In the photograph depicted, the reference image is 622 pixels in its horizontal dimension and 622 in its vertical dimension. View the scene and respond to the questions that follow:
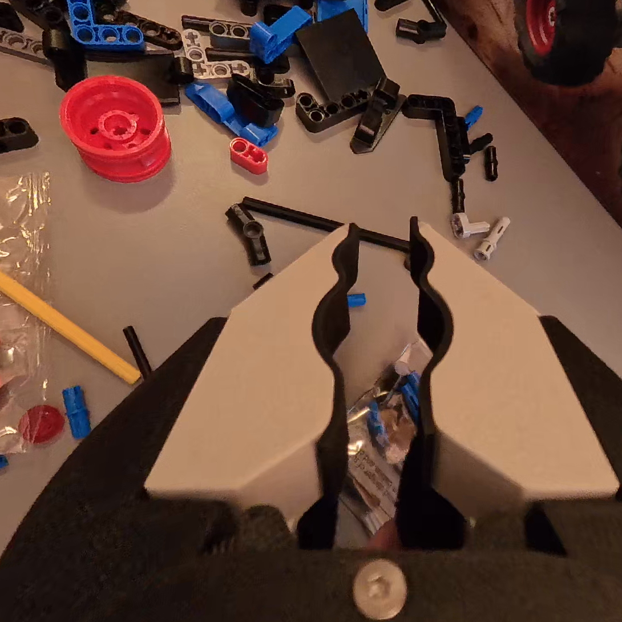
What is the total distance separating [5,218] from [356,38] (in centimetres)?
15.3

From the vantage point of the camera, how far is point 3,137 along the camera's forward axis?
0.555 ft

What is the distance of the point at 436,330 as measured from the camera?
100mm

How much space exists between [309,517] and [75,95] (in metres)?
0.16

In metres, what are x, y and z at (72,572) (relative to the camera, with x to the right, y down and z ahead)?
(-0.027, 0.030, 0.063)

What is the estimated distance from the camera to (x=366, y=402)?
0.564 feet

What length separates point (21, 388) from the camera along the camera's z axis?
0.16 metres

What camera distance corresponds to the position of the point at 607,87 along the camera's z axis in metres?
0.17

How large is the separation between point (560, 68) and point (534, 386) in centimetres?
17.4

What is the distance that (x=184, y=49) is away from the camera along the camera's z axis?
18.9 centimetres

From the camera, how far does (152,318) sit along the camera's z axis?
17.1cm

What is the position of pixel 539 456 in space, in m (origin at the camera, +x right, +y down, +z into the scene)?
(0.034, 0.021, 0.065)

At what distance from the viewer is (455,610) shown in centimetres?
4.9

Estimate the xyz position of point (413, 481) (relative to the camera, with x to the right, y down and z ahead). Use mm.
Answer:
(39, 61, 169)

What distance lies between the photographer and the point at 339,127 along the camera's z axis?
19.5cm
